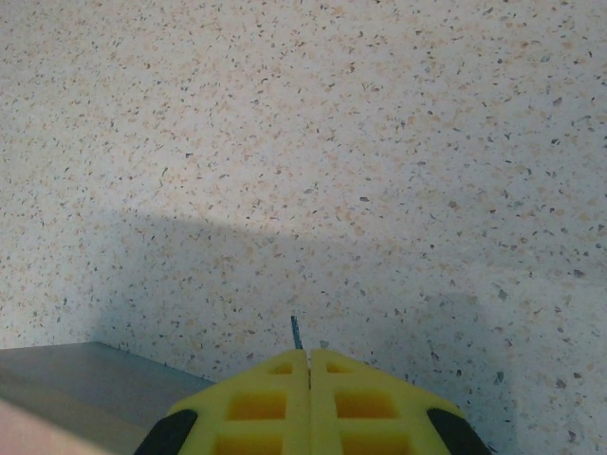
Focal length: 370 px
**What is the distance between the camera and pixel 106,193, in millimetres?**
It's about 237 millimetres away.

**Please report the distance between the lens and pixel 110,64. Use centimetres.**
Close to 26.2 centimetres.

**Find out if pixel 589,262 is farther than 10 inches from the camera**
No.

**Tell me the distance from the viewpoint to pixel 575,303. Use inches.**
Its depth is about 5.5 inches.

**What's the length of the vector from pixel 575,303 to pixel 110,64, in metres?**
0.308 metres

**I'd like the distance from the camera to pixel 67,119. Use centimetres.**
I'd say 26.6 centimetres.

